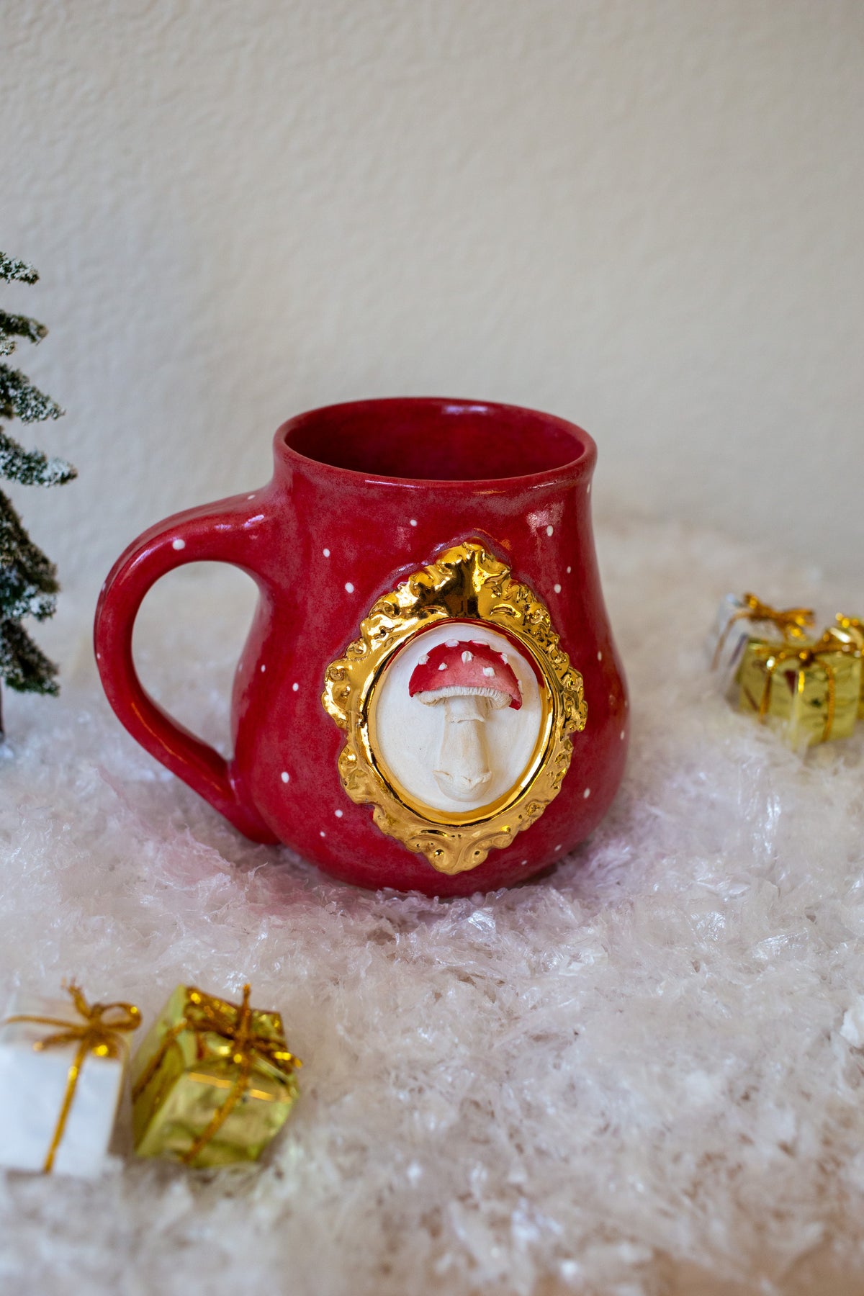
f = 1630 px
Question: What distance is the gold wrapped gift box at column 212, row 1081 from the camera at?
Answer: 11.7 inches

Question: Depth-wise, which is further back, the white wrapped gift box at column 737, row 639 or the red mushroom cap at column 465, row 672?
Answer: The white wrapped gift box

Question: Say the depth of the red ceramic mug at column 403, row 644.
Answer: 13.5 inches

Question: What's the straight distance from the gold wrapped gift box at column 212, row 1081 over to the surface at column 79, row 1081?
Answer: 0.9 inches

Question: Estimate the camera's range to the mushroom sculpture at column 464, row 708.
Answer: 13.5 inches

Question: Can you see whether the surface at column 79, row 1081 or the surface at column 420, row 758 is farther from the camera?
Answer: The surface at column 420, row 758

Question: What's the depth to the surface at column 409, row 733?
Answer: 13.7 inches

